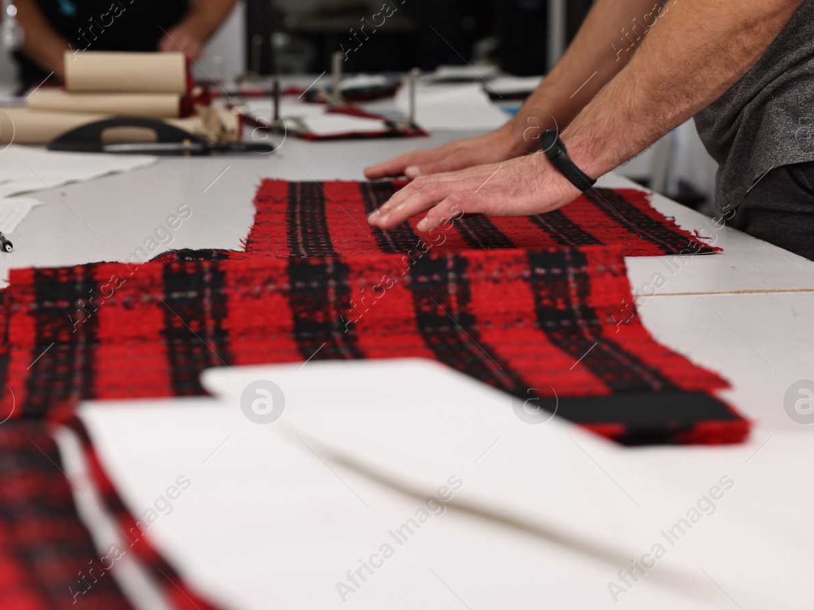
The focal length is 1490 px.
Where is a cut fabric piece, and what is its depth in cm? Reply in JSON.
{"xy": [345, 317], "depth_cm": 128.8}
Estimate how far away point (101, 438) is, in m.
1.116
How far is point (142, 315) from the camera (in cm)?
127.1
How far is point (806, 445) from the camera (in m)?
1.119
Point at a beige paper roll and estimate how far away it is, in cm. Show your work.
Location: (106, 102)
Edges: (26, 98), (180, 107)
Apparent size = √((180 − 26)² + (107 − 98)²) = 154 px
True size ≈ 24.5 cm
Depth = focal length × true size / apparent size = 1490 × 24.5 / 154 = 237.0 cm
